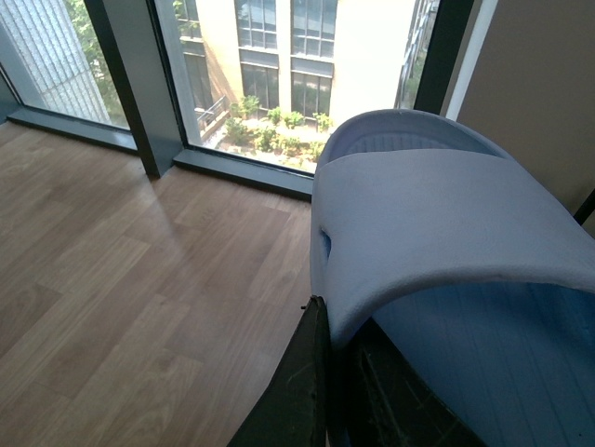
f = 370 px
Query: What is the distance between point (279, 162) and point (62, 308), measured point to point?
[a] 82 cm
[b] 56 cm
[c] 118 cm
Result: [a]
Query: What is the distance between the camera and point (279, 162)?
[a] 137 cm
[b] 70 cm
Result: [a]
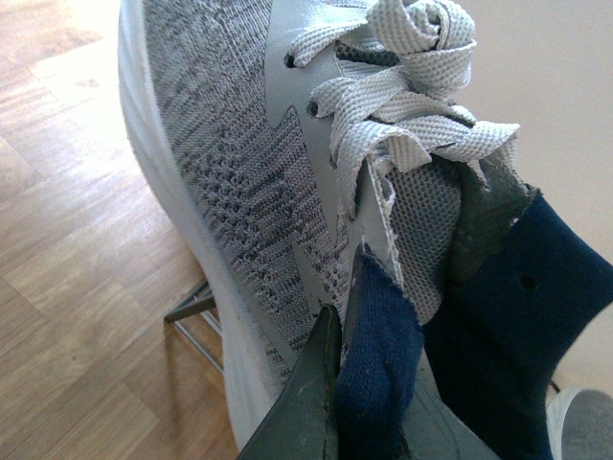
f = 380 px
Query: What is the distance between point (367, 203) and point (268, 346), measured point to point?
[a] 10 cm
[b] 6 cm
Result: [b]
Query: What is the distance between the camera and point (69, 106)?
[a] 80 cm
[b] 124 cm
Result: [a]
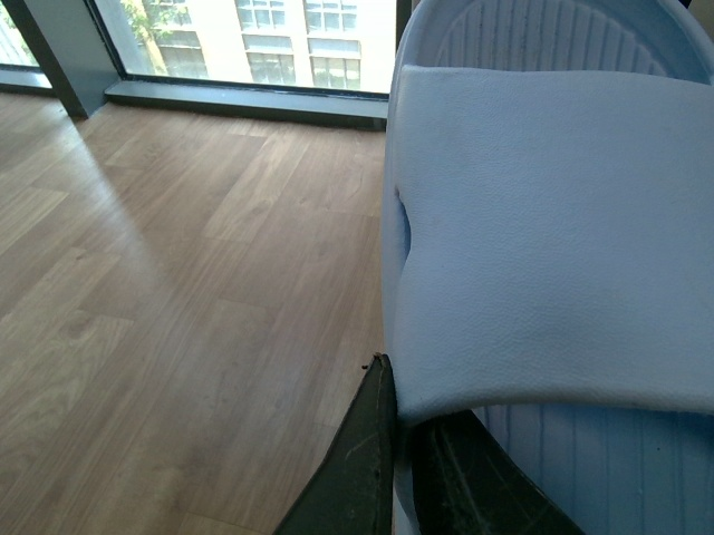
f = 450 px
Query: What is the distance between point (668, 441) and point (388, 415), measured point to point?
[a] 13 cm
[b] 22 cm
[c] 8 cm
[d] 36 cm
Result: [c]
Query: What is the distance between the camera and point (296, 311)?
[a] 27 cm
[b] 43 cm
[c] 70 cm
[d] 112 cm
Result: [c]
